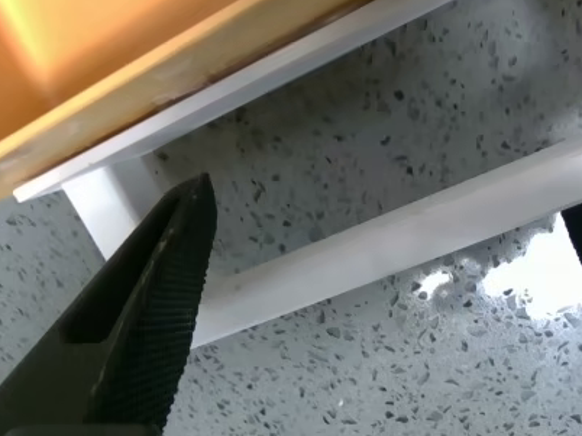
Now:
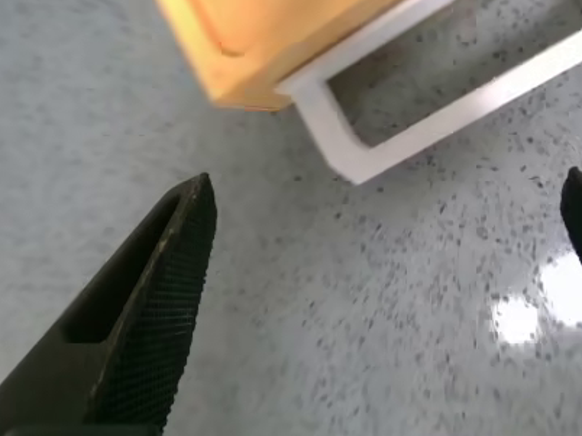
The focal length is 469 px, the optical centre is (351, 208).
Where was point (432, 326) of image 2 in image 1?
[241, 366]
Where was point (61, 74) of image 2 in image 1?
out of view
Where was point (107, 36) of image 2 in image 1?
out of view
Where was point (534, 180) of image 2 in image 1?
[401, 162]
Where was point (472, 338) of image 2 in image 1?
[298, 386]
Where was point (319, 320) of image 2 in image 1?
hidden
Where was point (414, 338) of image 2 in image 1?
[216, 380]
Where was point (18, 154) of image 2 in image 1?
out of view
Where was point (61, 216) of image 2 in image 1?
out of view
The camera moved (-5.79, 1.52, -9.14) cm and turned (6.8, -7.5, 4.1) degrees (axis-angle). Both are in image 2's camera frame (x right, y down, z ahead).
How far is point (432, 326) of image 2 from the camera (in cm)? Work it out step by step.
Same point in image 1: (241, 366)
Lens distortion: small
With the camera's turn undone = (241, 366) rotated by (-6.8, 7.5, -4.1) degrees = (314, 432)
Parallax in x = 314 - 432 = -118 px
Pixels from centre = 314 - 351 = -37 px
Depth = (focal length * move right - pixels from centre * move ahead) / parallax = (469 * (-5.79) - (-37) * (-9.14)) / (-118) = (-2715.51 - 338.18) / (-118) = -3053.69 / (-118) = 25.9 cm
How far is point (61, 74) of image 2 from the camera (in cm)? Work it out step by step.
Same point in image 1: out of view, so can't triangulate
Depth by eye ≈ 29.5 cm
